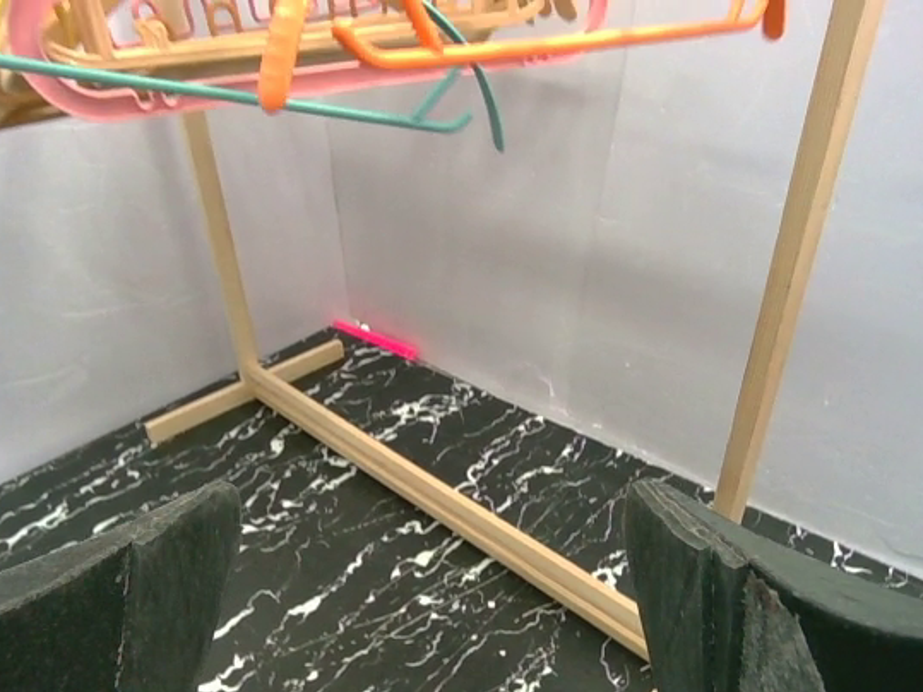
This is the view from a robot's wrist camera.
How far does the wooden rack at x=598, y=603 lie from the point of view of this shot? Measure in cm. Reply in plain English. I'd estimate 52.8 cm.
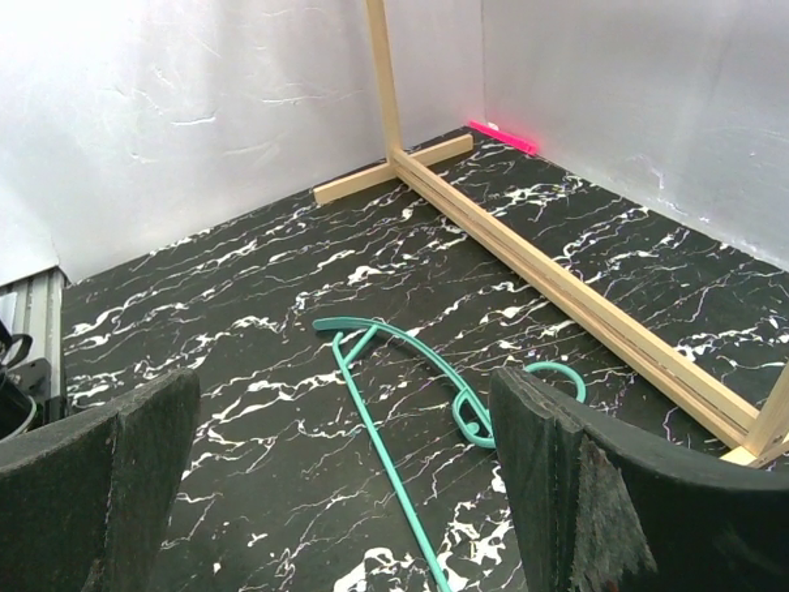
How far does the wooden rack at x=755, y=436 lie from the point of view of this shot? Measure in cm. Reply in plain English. I'd estimate 35.0 cm.
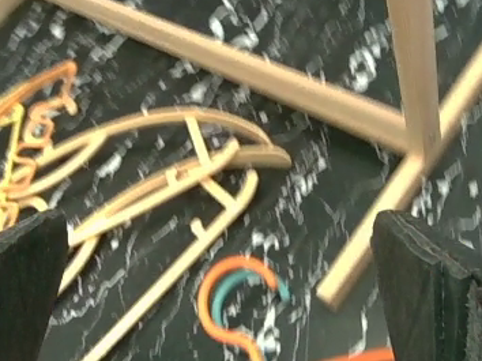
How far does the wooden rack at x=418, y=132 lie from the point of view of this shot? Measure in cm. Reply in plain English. I'd estimate 36.9 cm.
